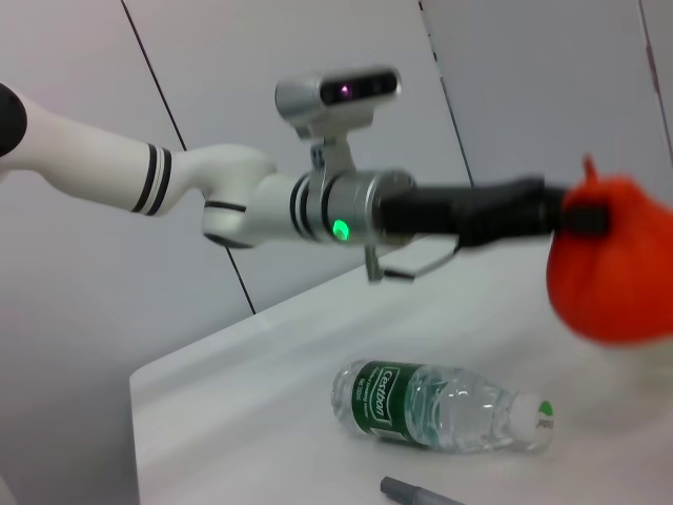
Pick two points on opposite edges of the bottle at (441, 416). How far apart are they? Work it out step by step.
Physical size ≈ 5.8 cm
Opposite edges: (435, 447), (451, 369)
Size in the image = sqrt((451 - 435)^2 + (447 - 369)^2) = 80 px
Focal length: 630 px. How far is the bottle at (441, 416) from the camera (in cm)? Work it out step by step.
Distance = focal length * physical size / size in the image = 630 * 5.8 / 80 = 45.7 cm
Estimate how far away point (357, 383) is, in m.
0.518
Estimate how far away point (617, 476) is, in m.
0.402
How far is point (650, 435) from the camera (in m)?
0.427
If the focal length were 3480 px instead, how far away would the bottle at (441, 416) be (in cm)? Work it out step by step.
Distance = focal length * physical size / size in the image = 3480 * 5.8 / 80 = 252.3 cm
